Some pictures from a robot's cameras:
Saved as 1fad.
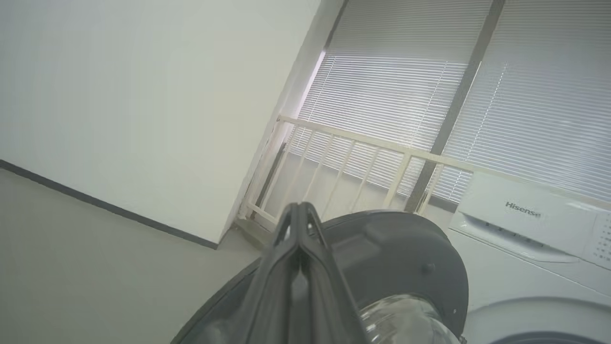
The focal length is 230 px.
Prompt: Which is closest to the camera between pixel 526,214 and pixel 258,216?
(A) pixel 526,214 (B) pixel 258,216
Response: (A)

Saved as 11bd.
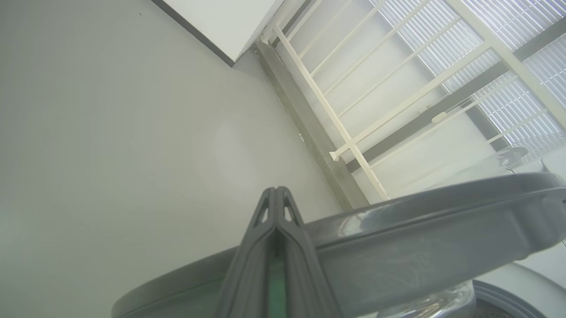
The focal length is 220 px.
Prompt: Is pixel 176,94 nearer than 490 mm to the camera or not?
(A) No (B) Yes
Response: (A)

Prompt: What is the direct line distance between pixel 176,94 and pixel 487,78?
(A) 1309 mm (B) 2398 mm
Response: (A)

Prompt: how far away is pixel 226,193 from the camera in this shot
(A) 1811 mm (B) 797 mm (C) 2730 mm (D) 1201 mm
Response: (B)

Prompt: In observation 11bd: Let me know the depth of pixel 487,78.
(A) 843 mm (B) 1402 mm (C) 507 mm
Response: (A)

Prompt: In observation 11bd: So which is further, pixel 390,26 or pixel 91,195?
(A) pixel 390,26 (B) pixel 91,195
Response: (A)

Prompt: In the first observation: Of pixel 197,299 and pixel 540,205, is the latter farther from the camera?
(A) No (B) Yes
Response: (A)

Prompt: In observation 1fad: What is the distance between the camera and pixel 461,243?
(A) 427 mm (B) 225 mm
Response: (A)

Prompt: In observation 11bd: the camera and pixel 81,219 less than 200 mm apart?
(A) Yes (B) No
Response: (B)

